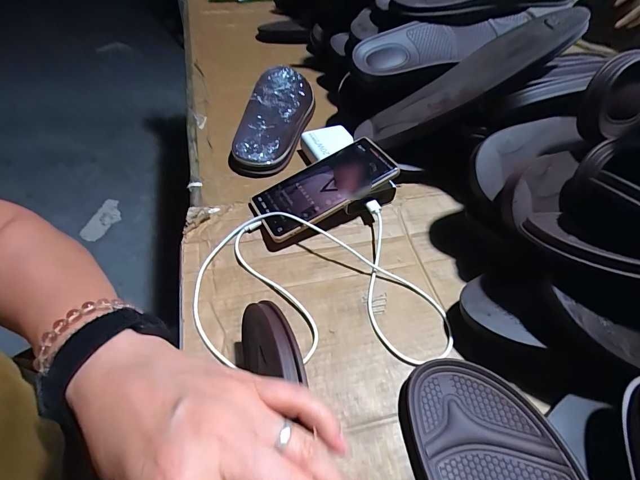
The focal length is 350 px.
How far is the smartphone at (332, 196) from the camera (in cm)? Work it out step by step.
Edges: (262, 225), (389, 157)
Physical size across the line of sight ≈ 17.0 cm
Size in the image = √((389 − 262)² + (225 − 157)²) = 144 px
Distance = focal length × physical size / size in the image = 350 × 17.0 / 144 = 41.3 cm
